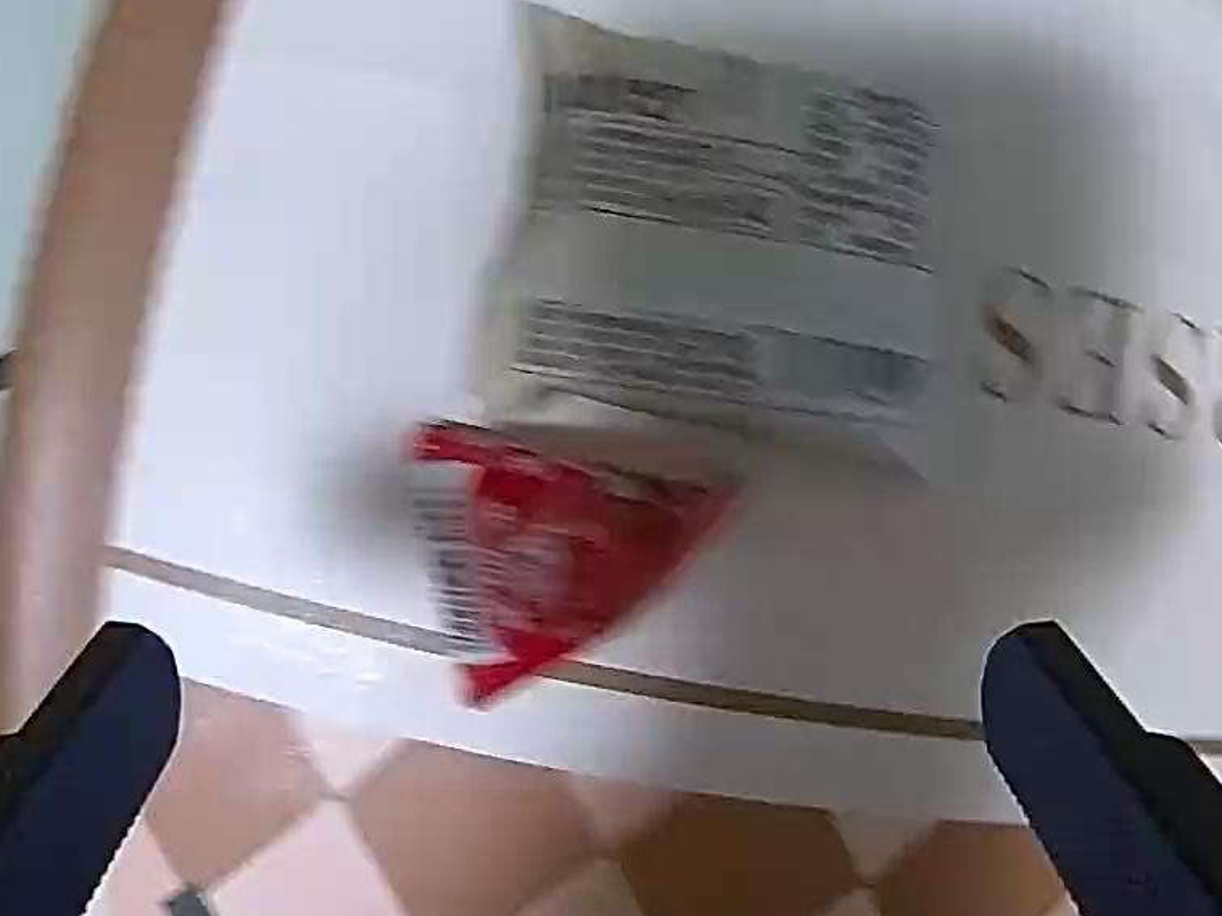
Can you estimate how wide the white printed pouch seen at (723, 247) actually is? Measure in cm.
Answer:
From the image, the width of the white printed pouch seen at (723, 247) is estimated at 9.0 centimetres.
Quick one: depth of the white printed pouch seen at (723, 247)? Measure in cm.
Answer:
The estimated depth of the white printed pouch seen at (723, 247) from the camera is 20.3 centimetres.
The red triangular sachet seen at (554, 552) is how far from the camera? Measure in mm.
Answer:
The distance from the camera to the red triangular sachet seen at (554, 552) is 189 millimetres.
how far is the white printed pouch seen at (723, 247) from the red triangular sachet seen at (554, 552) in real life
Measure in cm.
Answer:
A string stretched from the red triangular sachet seen at (554, 552) to the white printed pouch seen at (723, 247) would measure 7.1 centimetres.
